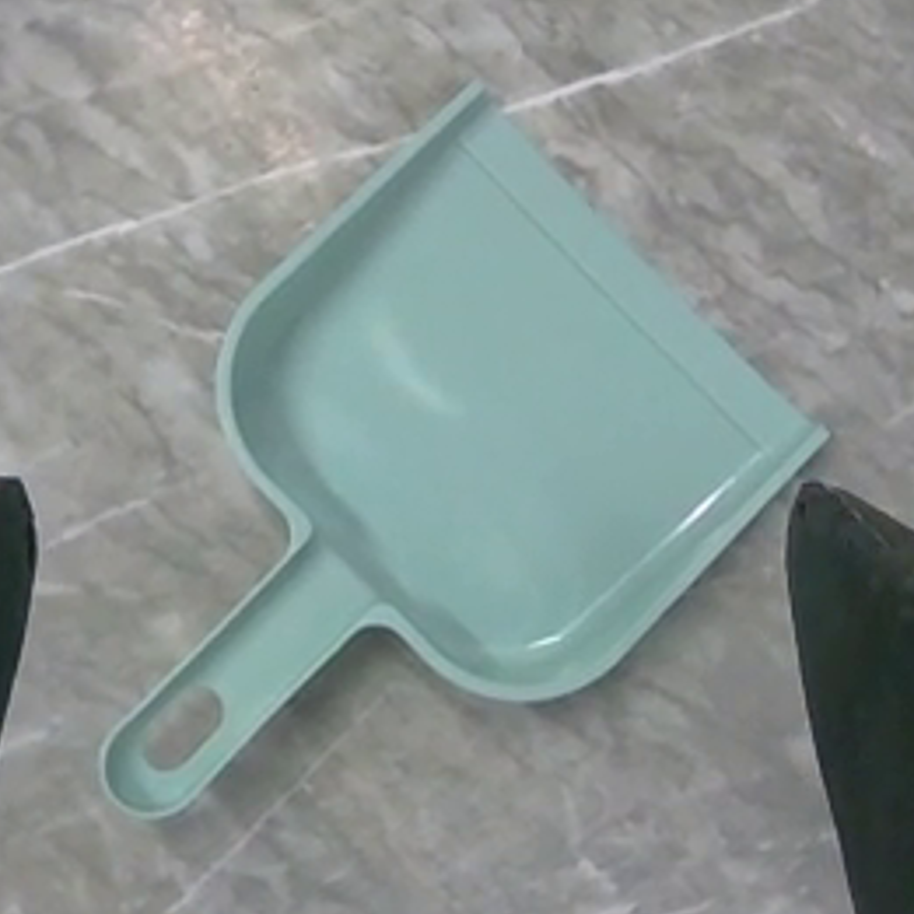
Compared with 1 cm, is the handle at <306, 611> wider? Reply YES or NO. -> YES
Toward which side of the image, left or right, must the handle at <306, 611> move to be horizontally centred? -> right
